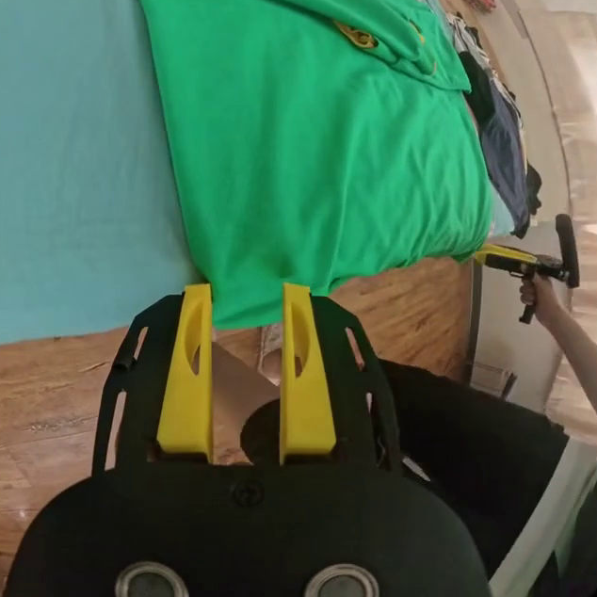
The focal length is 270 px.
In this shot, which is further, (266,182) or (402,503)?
(266,182)

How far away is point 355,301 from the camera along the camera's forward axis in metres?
1.051

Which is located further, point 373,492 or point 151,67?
point 151,67

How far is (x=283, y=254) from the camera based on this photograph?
172mm

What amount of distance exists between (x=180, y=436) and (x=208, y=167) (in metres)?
0.135

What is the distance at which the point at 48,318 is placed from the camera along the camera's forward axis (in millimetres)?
99

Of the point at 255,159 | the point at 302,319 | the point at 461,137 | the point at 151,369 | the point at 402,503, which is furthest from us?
the point at 461,137

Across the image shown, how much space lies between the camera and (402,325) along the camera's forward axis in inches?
53.07

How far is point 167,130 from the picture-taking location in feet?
0.374

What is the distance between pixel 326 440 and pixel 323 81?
0.783ft

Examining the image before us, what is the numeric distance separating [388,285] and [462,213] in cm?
89.0

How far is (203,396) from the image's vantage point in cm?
7.1

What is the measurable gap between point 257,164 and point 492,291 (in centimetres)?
224.9

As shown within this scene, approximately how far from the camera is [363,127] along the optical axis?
20.1cm

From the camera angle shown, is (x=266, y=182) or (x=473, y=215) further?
(x=473, y=215)

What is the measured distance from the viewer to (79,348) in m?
0.460

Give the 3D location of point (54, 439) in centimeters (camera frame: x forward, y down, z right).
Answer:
(43.0, 37.6, -60.2)

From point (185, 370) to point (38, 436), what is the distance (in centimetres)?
76.2

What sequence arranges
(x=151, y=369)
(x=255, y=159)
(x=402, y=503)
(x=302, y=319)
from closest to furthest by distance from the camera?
(x=402, y=503)
(x=151, y=369)
(x=302, y=319)
(x=255, y=159)

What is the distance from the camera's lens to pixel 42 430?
0.409 meters

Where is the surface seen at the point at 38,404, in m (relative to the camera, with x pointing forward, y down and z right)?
(0.398, 0.265, -0.600)

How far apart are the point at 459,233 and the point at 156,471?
1.288ft

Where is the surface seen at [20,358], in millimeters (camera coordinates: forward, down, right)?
(362, 142, -599)
